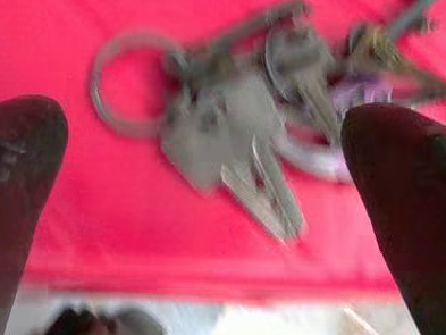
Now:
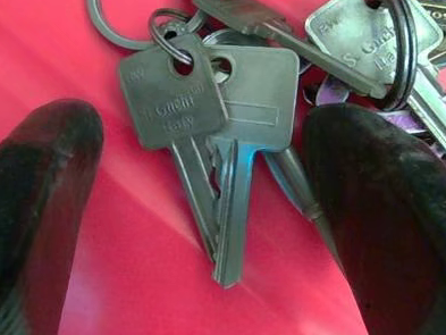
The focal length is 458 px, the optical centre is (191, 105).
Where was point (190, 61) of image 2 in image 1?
moved
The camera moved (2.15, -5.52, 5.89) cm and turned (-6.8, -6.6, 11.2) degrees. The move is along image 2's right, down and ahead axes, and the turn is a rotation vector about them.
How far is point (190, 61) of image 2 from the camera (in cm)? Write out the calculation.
Same point in image 1: it moved, so can't triangulate
Estimated depth ≈ 10.3 cm
